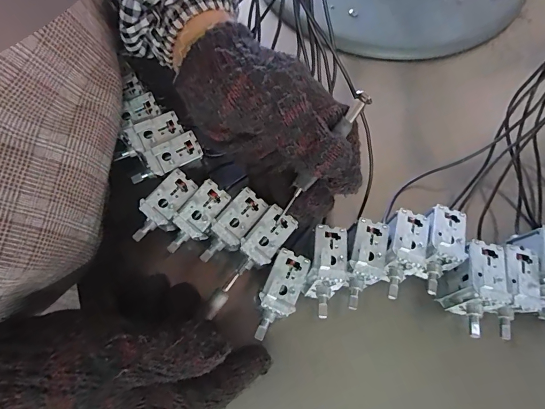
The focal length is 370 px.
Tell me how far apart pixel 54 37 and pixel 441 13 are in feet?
1.19

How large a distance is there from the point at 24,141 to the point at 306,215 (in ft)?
0.55

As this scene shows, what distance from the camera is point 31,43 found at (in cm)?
18.9

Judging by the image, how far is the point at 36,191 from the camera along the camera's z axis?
20.4 cm

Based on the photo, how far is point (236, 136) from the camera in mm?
255

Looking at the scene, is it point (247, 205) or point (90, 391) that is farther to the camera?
point (247, 205)

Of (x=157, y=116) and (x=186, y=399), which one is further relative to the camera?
(x=157, y=116)

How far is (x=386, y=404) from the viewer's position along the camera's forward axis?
514 millimetres

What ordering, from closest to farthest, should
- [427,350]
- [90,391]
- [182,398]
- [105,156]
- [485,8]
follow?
[90,391]
[182,398]
[105,156]
[485,8]
[427,350]

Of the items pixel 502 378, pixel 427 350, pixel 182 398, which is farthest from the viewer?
pixel 427 350

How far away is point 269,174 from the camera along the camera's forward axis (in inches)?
10.52

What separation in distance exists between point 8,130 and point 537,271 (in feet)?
1.06

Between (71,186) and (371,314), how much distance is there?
1.496 feet

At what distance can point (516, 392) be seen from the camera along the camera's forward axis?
458 millimetres

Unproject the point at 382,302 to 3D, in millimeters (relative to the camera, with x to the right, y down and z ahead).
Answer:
(163, 144, 549)

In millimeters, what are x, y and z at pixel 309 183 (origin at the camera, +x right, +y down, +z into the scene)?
(24, -14, 239)

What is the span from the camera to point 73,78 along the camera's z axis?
0.22 meters

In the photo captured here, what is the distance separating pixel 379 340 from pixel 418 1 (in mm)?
435

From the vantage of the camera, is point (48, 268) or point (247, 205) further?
point (247, 205)

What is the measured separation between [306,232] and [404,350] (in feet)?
1.24

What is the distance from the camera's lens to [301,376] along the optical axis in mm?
524

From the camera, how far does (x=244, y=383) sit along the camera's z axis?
232 mm

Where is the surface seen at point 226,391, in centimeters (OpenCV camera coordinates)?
(-2.8, 11.3, 22.5)
